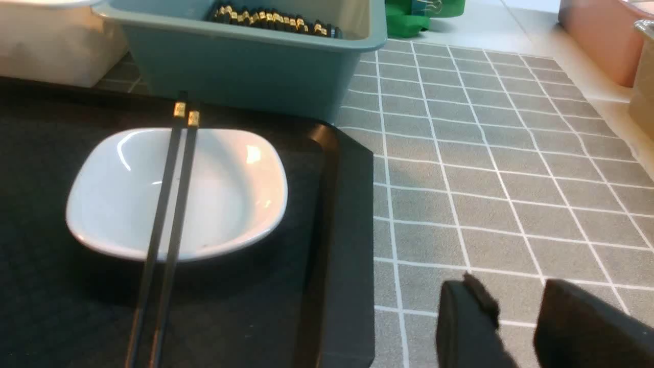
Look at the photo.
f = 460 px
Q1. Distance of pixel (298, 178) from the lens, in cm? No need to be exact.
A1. approx. 35 centimetres

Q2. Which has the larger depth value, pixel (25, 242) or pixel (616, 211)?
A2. pixel (616, 211)

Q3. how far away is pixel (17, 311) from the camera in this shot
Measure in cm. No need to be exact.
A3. approx. 24 centimetres

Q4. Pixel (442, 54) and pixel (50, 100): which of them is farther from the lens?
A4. pixel (442, 54)

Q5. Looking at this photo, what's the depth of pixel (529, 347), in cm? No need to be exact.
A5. approx. 26 centimetres

